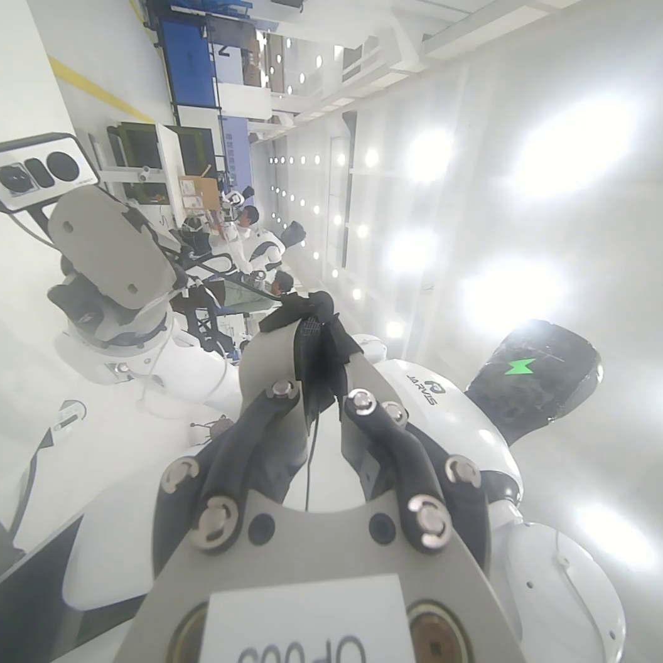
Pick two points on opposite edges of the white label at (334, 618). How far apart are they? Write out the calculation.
Physical span ~ 3.5 cm
Edges: (207, 618), (406, 618)
Span in the image = 406 - 207 = 199 px
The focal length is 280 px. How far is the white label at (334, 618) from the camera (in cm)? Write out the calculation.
Distance = focal length * physical span / span in the image = 280 * 3.5 / 199 = 4.9 cm
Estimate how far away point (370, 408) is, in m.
0.090
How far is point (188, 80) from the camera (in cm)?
422.2
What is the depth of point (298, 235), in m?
2.695
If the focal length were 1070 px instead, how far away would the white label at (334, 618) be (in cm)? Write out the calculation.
Distance = focal length * physical span / span in the image = 1070 * 3.5 / 199 = 18.8 cm
